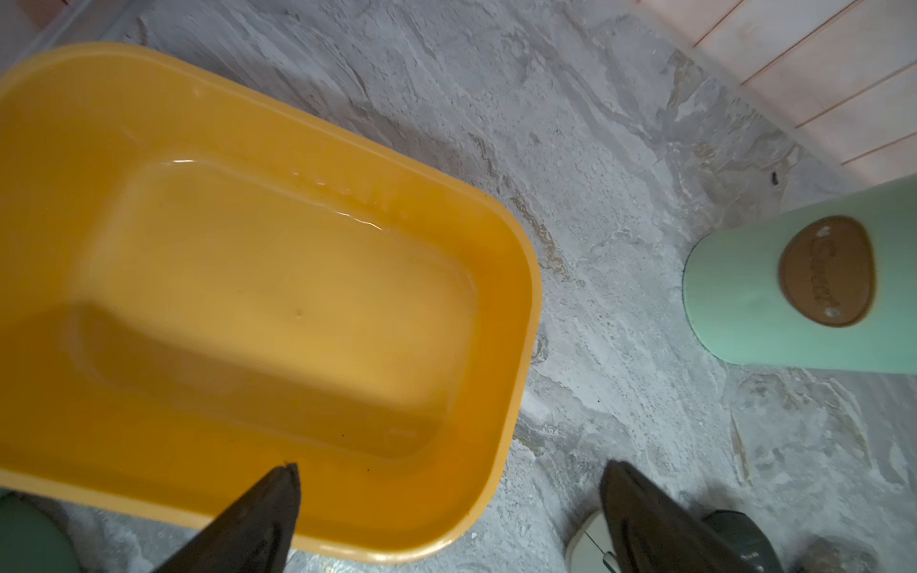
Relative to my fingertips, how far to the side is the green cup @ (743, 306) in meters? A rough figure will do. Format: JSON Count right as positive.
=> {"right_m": 0.19}
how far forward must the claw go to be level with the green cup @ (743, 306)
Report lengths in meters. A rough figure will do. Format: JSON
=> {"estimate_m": 0.12}
